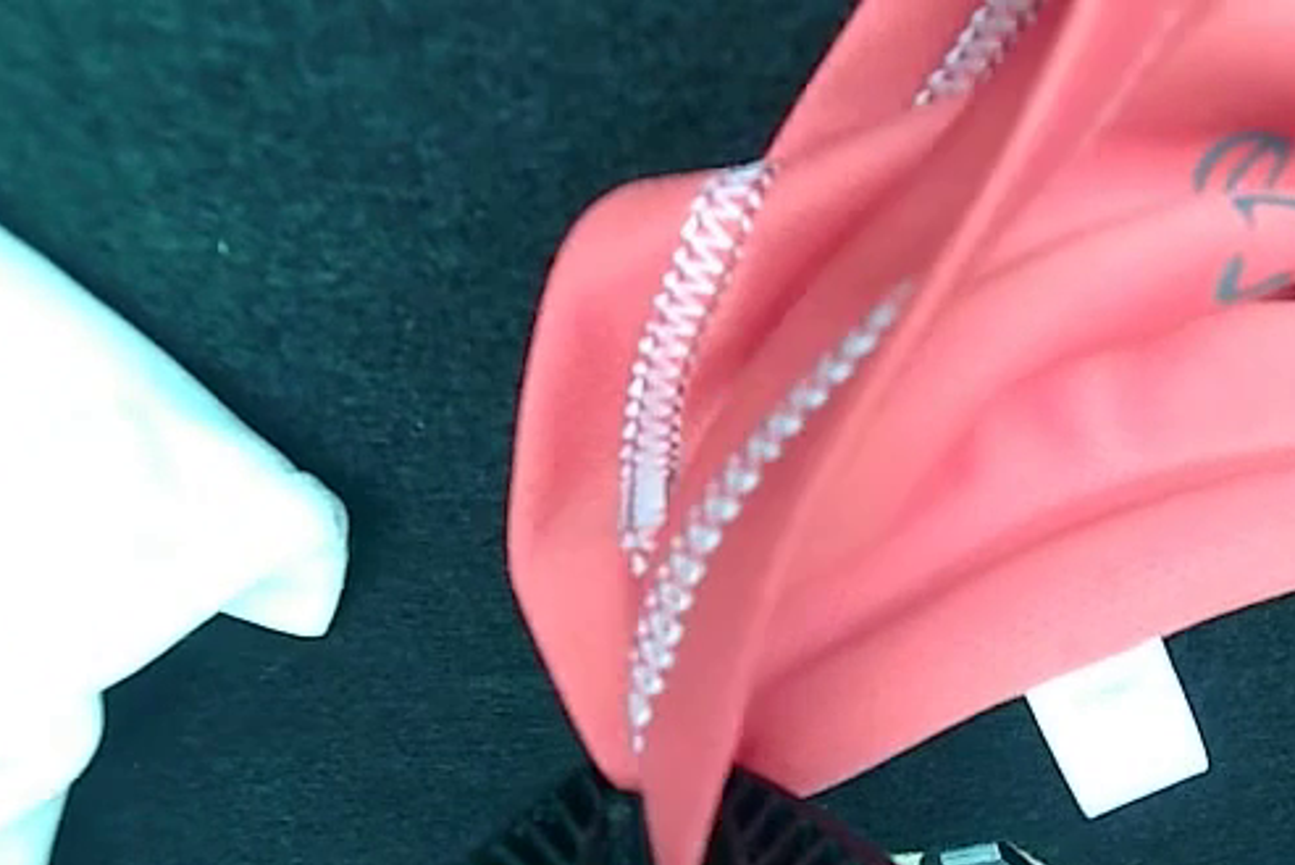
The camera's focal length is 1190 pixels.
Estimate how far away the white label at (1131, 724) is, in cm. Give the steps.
Actual size ≈ 2.6 cm
Edges: (1055, 756), (1186, 702)
Size in pixels = sqrt((1186 - 1055)^2 + (756 - 702)^2) = 142 px
Distance = focal length * actual size / size in pixels = 1190 * 2.6 / 142 = 21.8 cm
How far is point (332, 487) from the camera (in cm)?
16.9
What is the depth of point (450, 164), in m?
0.141
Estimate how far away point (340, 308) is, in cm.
15.2
